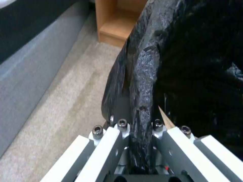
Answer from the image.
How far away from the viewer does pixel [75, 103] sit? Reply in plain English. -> I'd estimate 57 cm.
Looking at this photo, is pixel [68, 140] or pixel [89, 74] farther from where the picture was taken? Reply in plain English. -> Pixel [89, 74] is the more distant one.
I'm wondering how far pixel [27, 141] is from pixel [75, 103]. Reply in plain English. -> About 21 cm.
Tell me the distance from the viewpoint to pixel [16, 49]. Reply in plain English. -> Roughly 43 cm from the viewpoint.
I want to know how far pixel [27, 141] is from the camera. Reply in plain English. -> 47 cm, roughly.
